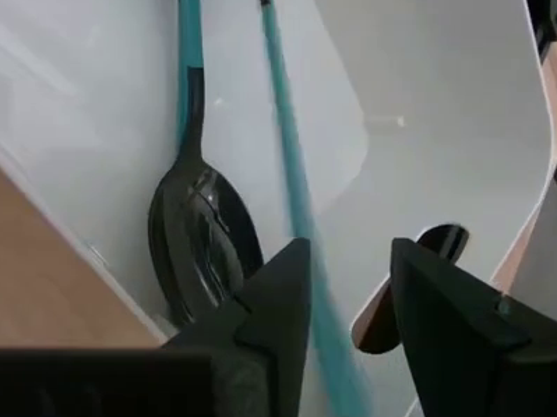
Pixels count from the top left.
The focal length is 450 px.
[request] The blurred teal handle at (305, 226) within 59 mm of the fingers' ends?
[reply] No.
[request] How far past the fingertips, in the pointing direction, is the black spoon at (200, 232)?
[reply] Roughly 2.6 cm ahead of the tips.
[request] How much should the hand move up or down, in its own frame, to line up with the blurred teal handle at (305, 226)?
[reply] It's 2.9 cm down.
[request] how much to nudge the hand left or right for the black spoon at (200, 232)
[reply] Something like 4.3 cm to the left.
